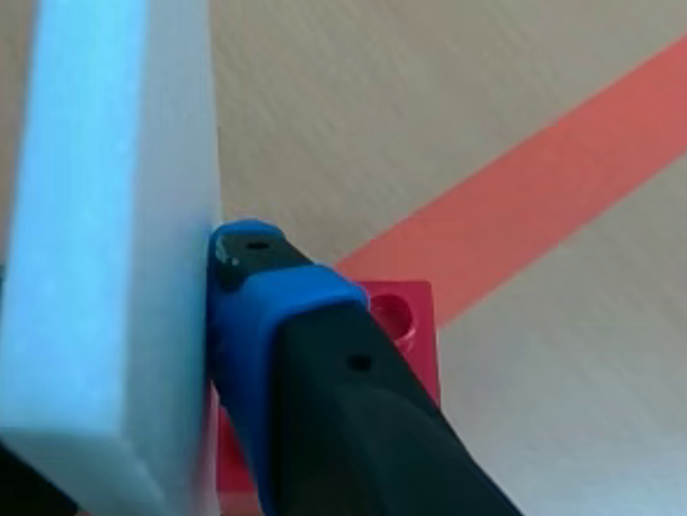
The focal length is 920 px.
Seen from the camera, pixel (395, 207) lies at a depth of 17.6 centimetres.
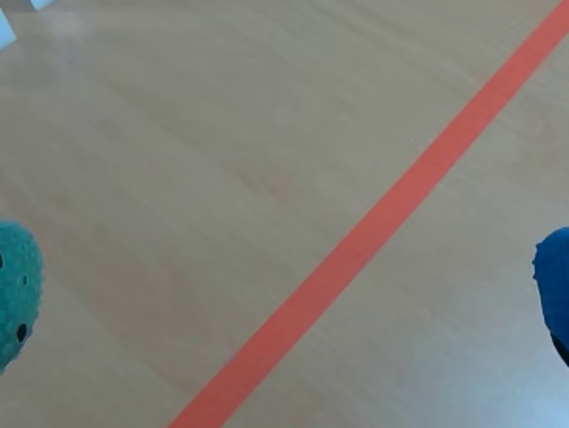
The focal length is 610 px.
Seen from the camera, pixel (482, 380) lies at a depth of 29.6 centimetres.
